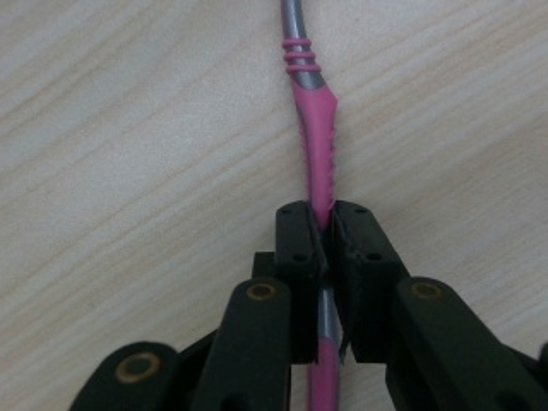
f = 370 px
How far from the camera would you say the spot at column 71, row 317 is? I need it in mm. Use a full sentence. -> The distance from the camera to the spot at column 71, row 317 is 116 mm.
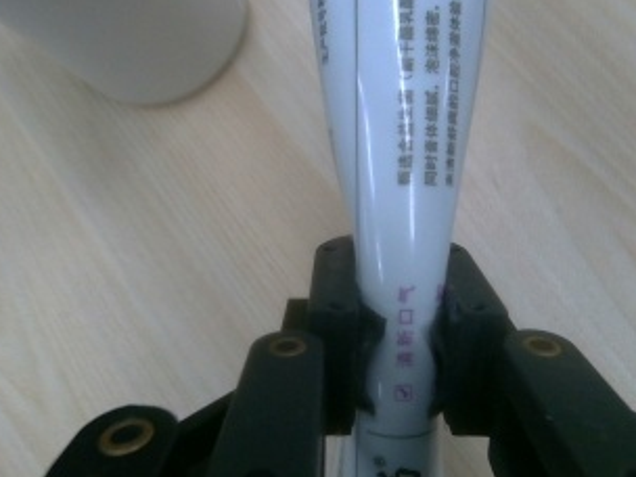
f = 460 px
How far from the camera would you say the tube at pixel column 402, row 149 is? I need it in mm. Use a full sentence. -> The distance from the camera to the tube at pixel column 402, row 149 is 71 mm.
